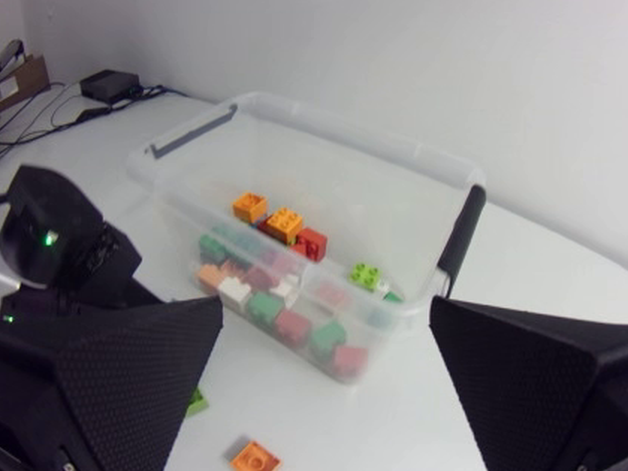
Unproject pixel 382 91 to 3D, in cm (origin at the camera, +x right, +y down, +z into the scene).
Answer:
(11.7, -25.0, 54.7)

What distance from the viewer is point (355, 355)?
0.252 meters

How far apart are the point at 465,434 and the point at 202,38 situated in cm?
89.2

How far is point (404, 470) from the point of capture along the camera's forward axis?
0.809ft

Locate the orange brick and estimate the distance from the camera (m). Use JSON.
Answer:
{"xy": [257, 456], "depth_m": 0.240}

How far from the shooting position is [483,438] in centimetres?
6.7

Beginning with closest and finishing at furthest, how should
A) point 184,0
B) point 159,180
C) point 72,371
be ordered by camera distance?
point 72,371
point 159,180
point 184,0

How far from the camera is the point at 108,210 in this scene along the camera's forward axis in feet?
1.579

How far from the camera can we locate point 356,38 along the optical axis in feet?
1.670

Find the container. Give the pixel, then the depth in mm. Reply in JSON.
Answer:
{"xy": [455, 242], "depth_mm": 198}

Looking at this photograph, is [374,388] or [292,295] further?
[374,388]

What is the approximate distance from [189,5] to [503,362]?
2.932ft

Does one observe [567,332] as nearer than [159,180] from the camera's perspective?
Yes

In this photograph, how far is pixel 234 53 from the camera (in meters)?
0.667

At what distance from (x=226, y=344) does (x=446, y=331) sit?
29.1cm

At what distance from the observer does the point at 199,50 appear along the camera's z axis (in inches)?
28.09

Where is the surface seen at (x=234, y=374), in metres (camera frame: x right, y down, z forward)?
(-0.081, 0.139, 0.315)

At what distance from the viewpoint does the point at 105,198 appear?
501 millimetres

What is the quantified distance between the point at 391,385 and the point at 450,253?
0.602 ft
